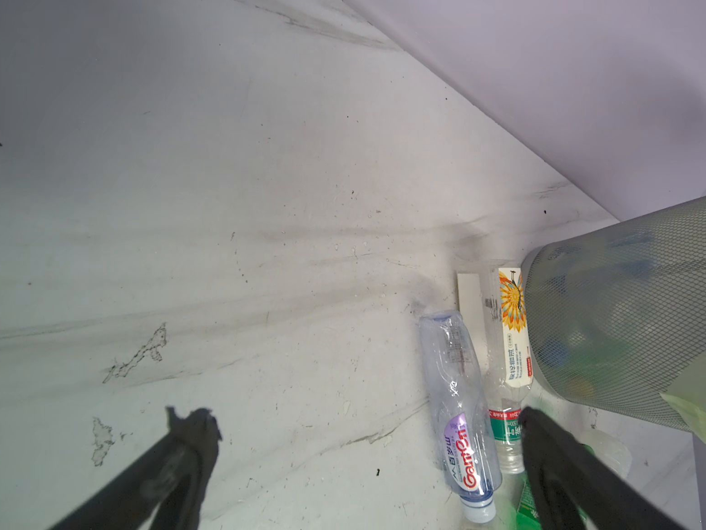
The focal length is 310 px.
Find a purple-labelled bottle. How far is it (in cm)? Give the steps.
Position in the image: (459, 407)
Opposite edges: (432, 423), (488, 412)
Size in the image = √((488 - 432)² + (423 - 412)²) = 57 px
Real size ≈ 5.5 cm
Depth = focal length × real size / size in the image = 310 × 5.5 / 57 = 29.9 cm
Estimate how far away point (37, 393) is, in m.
0.194
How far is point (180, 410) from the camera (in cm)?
22.7
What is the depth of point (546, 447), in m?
0.084
